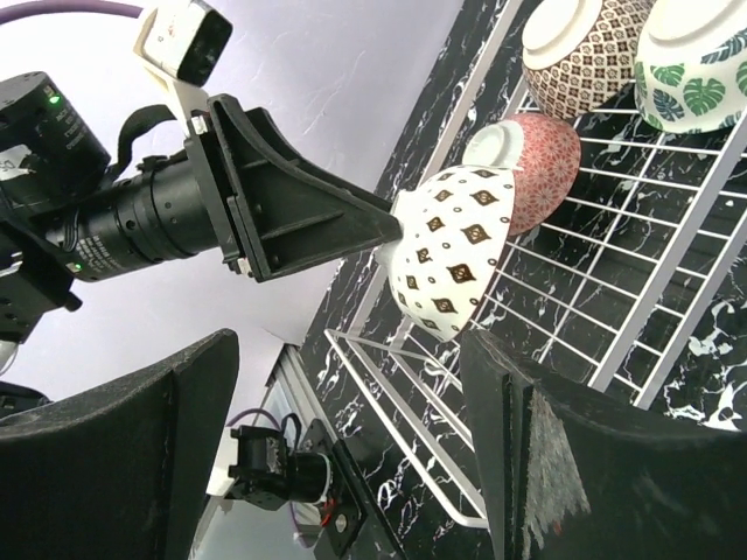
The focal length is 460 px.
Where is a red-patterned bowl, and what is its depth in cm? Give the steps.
Pixel: (535, 145)
Edges: (501, 121), (557, 206)
Size in the image = sqrt((557 - 501)**2 + (206 - 121)**2) = 102 px
True size ~ 8.9 cm
Depth = focal length * true size / size in the image = 460 * 8.9 / 102 = 40.1 cm
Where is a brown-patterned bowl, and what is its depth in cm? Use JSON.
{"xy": [579, 41], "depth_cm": 36.1}
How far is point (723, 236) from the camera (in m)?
0.31
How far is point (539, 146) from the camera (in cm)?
37.3
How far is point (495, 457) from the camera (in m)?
0.11
